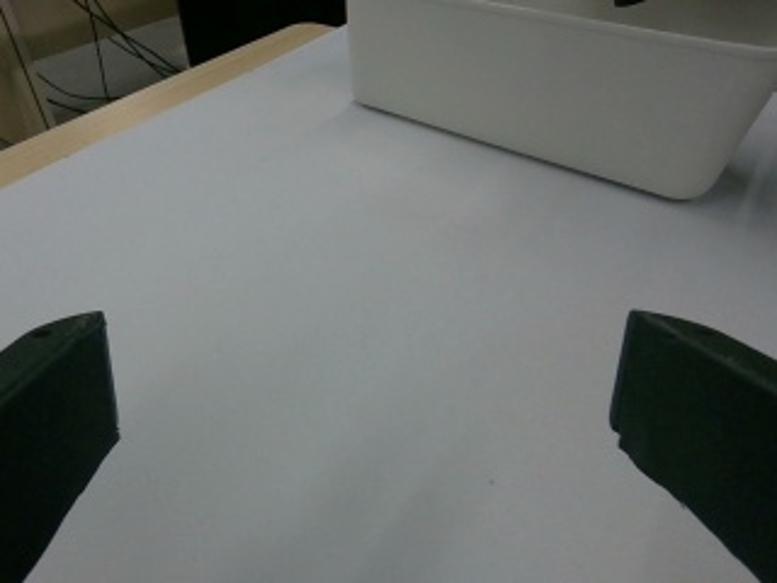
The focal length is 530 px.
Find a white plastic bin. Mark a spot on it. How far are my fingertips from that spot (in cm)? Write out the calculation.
Where the fingertips would meet: pixel (365, 327), depth ≈ 11.4 cm
White plastic bin: pixel (617, 91), depth ≈ 30.1 cm
Forward = object depth - fingertip depth = 30.1 - 11.4 = 18.7 cm
Right of the fingertips ≈ 16.1 cm
Down from the fingertips ≈ -12.3 cm
Total distance = √(forward² + right² + down²) = √(18.7² + 16.1² + (-12.3)²) = 27.6 cm
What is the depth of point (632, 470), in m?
0.20
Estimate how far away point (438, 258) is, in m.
0.30
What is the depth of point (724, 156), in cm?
29.6
